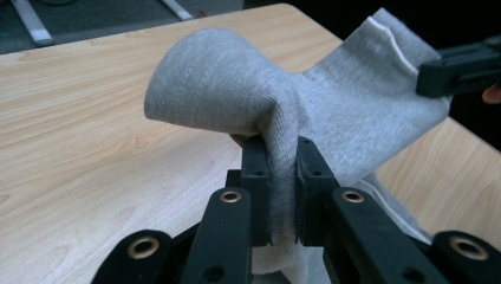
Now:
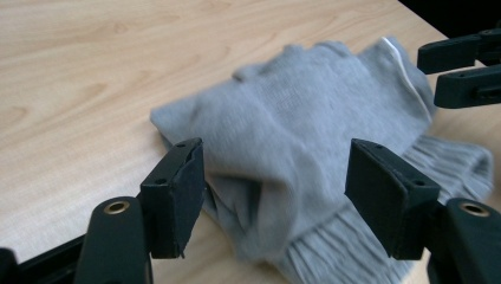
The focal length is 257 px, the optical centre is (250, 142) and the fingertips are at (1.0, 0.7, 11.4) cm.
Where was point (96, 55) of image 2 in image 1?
[123, 176]
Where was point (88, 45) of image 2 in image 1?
[114, 166]
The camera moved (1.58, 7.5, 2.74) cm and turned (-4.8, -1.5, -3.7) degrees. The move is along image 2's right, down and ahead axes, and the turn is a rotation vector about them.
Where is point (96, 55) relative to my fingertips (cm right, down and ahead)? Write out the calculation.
Match in image 1: (123, 176)
Lens distortion: small
Without the rotation = (123, 176) rotated by (4.8, 1.5, 3.7) degrees = (131, 146)
Disparity in y = 146 - 55 = 91 px
Pixels from centre = 146 - 142 = 4 px
Depth = (focal length × move down - pixels from centre × move ahead) / disparity = (257 × 7.5 - 4 × 2.74) / 91 = (1927.5 - 10.96) / 91 = 1916.54 / 91 = 21.1 cm
Right of the camera ≈ -12.8 cm
Down from the camera ≈ -7.2 cm
From the fingertips = (right, down, depth) - fingertips = (-12.8, -7.2, 21.1) - (1.0, 0.7, 11.4) = (-13.8, -7.9, 9.7) cm
Would the fingertips close on that exact spot? no
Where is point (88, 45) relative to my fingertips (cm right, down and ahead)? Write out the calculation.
Match in image 1: (114, 166)
Lens distortion: small
Without the rotation = (114, 166) rotated by (4.8, 1.5, 3.7) degrees = (122, 136)
Disparity in y = 136 - 45 = 91 px
Pixels from centre = 136 - 142 = -6 px
Depth = (focal length × move down - pixels from centre × move ahead) / disparity = (257 × 7.5 - (-6) × 2.74) / 91 = (1927.5 - (-16.44)) / 91 = 1943.94 / 91 = 21.4 cm
Right of the camera ≈ -13.7 cm
Down from the camera ≈ -8.1 cm
From the fingertips = (right, down, depth) - fingertips = (-13.7, -8.1, 21.4) - (1.0, 0.7, 11.4) = (-14.7, -8.8, 10.0) cm
Would the fingertips close on that exact spot? no
